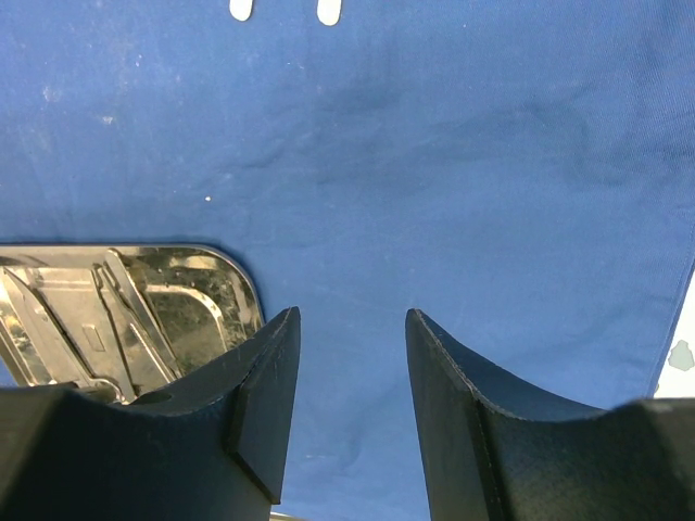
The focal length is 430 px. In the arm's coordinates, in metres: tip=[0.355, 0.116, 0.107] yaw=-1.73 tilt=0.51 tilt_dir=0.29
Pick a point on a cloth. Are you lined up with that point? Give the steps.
Cloth: at (479, 163)
Spot straight below the gripper: (392, 233)
Offset right in the picture ≈ 0.041 m
Offset up in the picture ≈ 0.039 m
Picture right, in the arm's axes = (cos(yaw), sin(yaw)) = (cos(-1.73), sin(-1.73)) = (-0.159, -0.987)
Picture up, in the arm's axes = (-sin(yaw), cos(yaw)) = (0.987, -0.159)
Move = offset right × picture right + offset up × picture up = 0.041 × (-0.159, -0.987) + 0.039 × (0.987, -0.159) = (0.032, -0.047) m
Goal = tip + move = (0.355, 0.116) + (0.032, -0.047) = (0.387, 0.069) m
Length of the move = √(0.032² + (-0.047)²) = 0.057 m
Lined up (within 0.02 m)? 0.057 ≥ 0.02, so no
